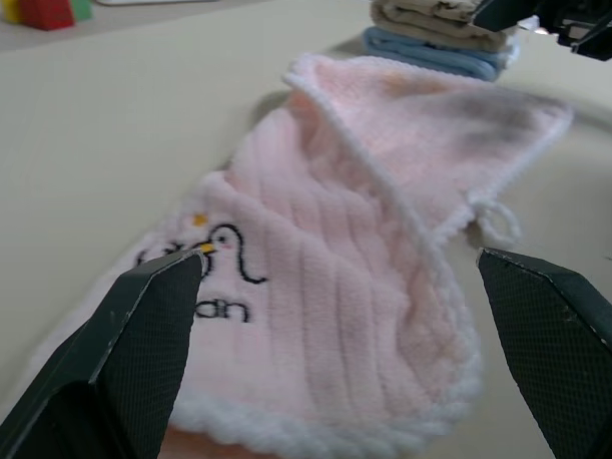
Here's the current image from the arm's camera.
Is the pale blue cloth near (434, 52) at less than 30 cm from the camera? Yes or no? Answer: No.
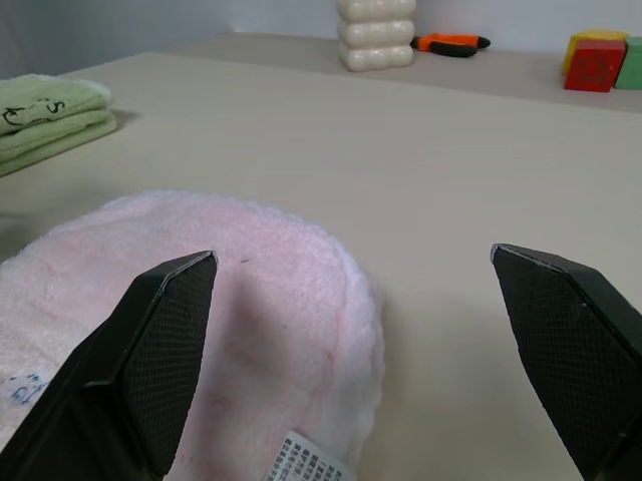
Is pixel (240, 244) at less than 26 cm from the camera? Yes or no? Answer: Yes.
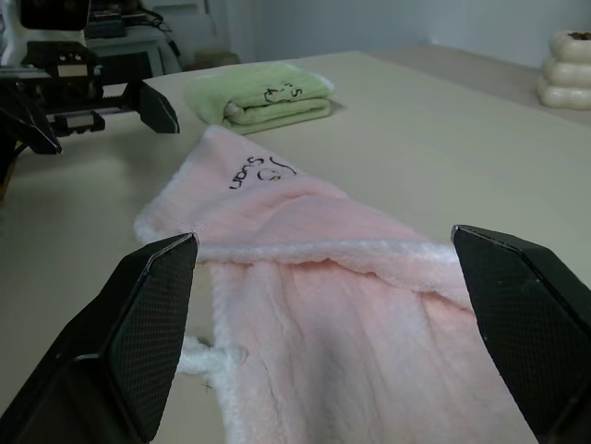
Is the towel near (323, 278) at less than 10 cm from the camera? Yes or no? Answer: No.
